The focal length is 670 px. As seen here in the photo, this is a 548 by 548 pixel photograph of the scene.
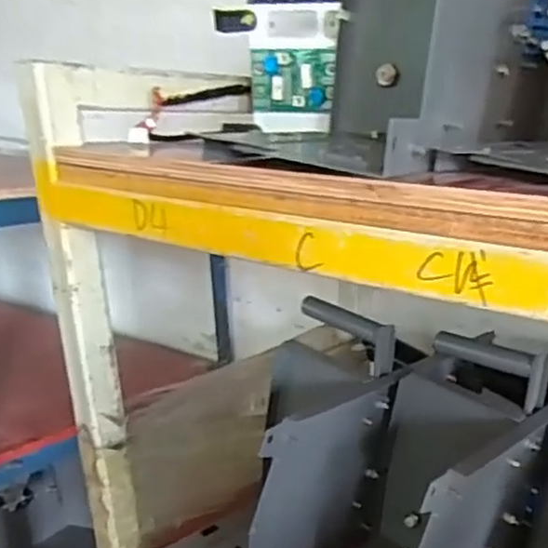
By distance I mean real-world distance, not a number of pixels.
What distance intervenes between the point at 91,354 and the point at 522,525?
1.730 ft

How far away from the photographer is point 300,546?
76.2 centimetres

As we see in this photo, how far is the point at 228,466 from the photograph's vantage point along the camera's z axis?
97.4 cm

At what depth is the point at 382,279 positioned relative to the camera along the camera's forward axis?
0.456 metres

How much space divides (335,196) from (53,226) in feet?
1.240

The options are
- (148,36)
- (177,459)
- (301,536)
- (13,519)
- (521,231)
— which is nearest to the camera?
(521,231)

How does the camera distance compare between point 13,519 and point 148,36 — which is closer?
point 13,519

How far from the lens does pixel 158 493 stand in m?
0.869

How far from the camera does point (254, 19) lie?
0.817m

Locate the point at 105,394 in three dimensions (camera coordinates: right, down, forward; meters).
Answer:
(-0.184, 0.141, 0.790)

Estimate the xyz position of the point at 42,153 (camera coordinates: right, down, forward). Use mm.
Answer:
(-216, -107, 739)

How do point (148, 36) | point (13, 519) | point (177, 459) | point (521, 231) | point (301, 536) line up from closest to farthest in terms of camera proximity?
point (521, 231)
point (301, 536)
point (177, 459)
point (13, 519)
point (148, 36)

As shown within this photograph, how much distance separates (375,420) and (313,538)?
0.531 ft

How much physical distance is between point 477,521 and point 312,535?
0.218 meters

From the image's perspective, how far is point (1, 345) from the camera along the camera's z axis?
1.851 meters

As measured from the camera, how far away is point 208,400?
950 mm

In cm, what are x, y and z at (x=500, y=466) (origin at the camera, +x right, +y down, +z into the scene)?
(23.1, 19.6, 64.2)

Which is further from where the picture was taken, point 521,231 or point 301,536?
point 301,536

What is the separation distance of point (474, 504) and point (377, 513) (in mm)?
227

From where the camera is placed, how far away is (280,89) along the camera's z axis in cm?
80.6

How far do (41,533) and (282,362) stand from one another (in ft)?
3.430

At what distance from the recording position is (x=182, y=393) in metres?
0.921

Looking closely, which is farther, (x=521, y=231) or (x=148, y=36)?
(x=148, y=36)
